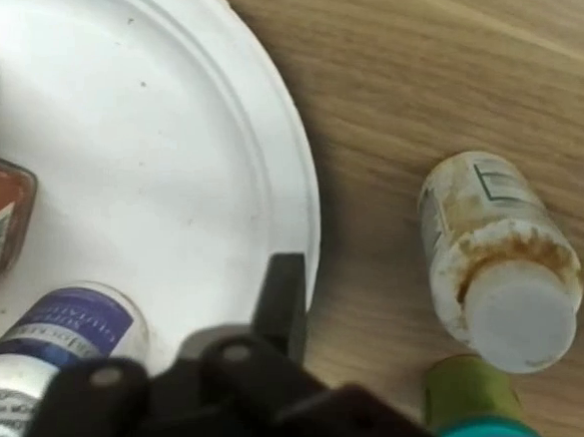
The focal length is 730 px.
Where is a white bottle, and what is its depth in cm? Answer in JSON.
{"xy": [506, 285], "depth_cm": 18.0}
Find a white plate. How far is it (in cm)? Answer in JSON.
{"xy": [147, 118], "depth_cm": 26.4}
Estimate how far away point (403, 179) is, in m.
0.27
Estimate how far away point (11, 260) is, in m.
0.27
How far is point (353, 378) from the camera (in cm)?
29.6
